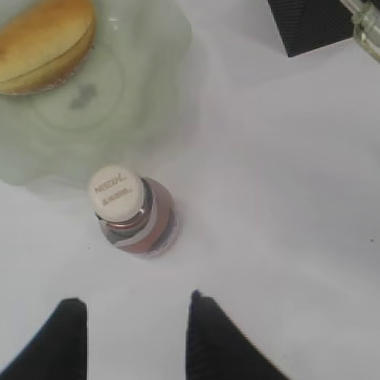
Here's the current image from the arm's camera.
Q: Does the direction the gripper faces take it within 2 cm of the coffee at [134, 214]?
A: Nope
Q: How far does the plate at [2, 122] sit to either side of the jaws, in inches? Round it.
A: For the plate at [2, 122]: 5 in to the left.
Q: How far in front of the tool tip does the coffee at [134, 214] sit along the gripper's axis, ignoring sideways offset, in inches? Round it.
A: It's 7 in.
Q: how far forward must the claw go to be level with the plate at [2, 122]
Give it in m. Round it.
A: Approximately 0.36 m.
